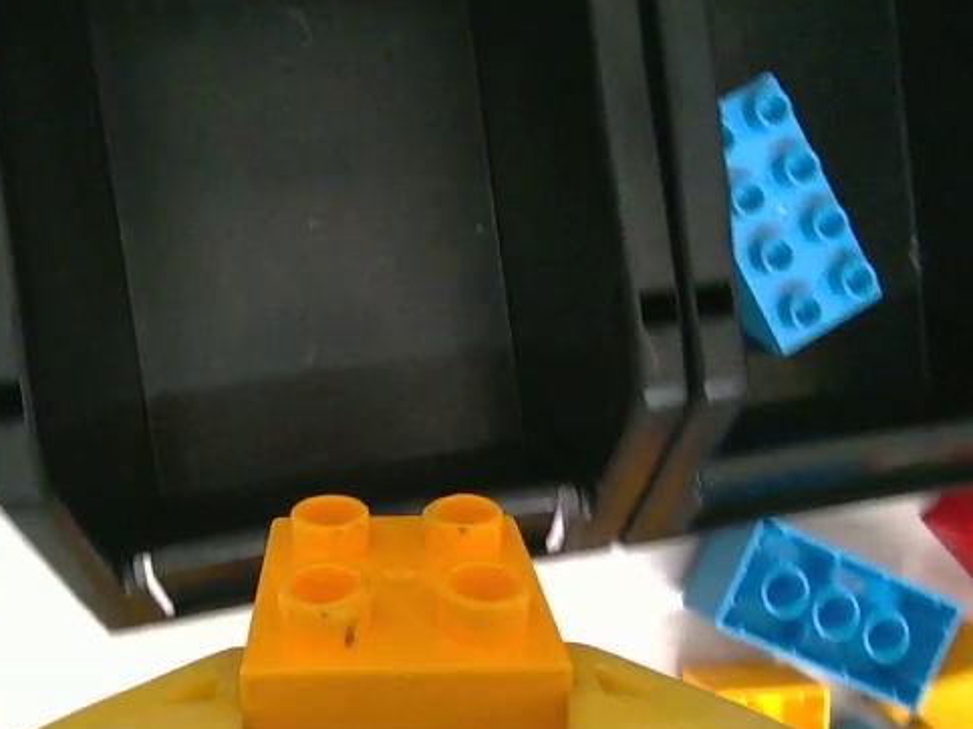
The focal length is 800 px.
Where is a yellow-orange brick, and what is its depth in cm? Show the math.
Pixel: (407, 667)
Endpoints: (242, 689), (569, 689)
Span in the image = 569 − 242 = 327 px
Actual span ≈ 3.0 cm
Distance = focal length × actual span / span in the image = 800 × 3.0 / 327 = 7.3 cm
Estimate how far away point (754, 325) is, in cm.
20.8
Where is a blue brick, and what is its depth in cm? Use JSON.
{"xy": [806, 278], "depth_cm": 20.2}
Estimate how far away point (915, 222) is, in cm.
22.3
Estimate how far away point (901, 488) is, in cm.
19.5
